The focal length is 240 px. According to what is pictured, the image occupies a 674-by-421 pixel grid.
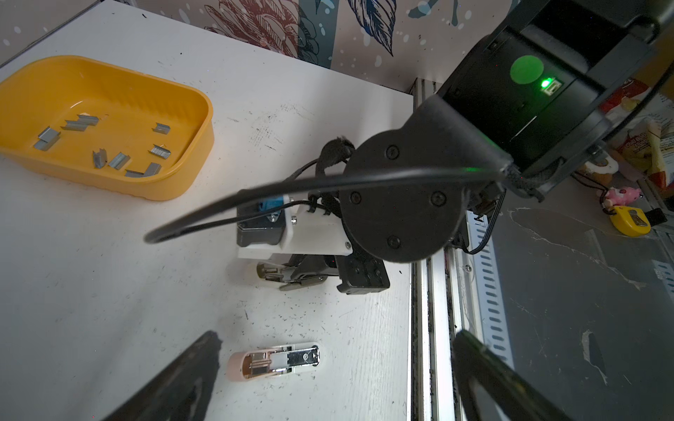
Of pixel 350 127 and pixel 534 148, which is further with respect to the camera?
pixel 350 127

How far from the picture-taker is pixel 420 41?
521mm

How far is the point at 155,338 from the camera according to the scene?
0.259m

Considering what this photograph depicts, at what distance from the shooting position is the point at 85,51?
0.431 meters

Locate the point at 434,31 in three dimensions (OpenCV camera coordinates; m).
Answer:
(0.210, -0.345, 0.503)

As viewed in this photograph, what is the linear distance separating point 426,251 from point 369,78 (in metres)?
0.609

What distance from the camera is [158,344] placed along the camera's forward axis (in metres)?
0.257

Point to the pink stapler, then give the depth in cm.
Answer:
(275,365), 25.1 cm

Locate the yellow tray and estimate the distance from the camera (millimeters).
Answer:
(120, 94), 370 millimeters

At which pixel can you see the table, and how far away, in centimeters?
[109, 273], 27.9 centimeters

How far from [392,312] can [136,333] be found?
30.0cm

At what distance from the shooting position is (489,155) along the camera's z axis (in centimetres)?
8.9

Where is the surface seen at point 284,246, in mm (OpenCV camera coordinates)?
(-37, 28, 173)

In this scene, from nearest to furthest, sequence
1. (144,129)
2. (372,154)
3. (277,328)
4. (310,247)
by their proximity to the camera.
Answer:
(372,154)
(310,247)
(277,328)
(144,129)

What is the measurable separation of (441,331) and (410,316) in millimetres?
46

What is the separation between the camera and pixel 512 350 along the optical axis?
1.057ft

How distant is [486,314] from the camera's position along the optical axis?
339mm

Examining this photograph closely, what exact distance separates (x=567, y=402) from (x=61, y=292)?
0.620 metres

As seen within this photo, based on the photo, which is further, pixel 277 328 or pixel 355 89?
pixel 355 89

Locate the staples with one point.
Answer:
(159, 151)

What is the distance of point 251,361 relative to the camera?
0.217 m
